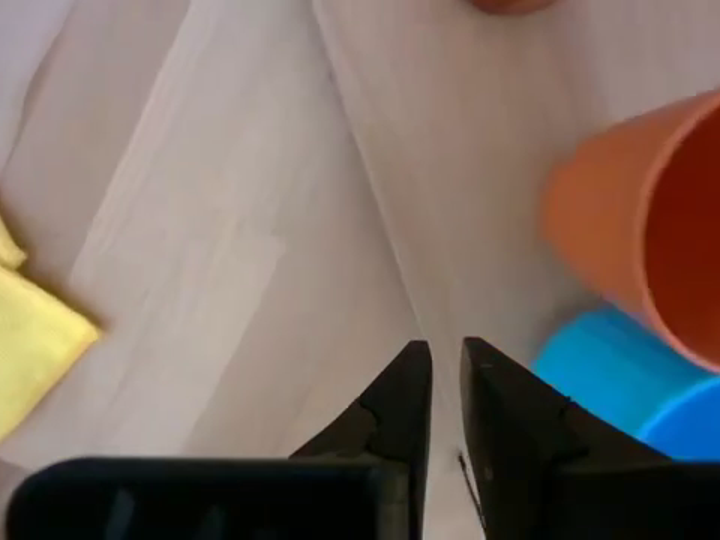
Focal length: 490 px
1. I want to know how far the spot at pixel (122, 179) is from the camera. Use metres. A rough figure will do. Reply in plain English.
It's about 0.26 m away.
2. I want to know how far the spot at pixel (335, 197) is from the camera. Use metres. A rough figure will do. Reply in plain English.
It's about 0.26 m away.
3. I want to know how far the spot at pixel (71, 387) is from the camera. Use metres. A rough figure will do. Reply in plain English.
It's about 0.28 m away.
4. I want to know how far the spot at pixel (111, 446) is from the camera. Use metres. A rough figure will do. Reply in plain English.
It's about 0.29 m away.
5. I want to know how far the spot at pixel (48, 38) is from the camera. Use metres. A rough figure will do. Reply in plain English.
It's about 0.24 m away.
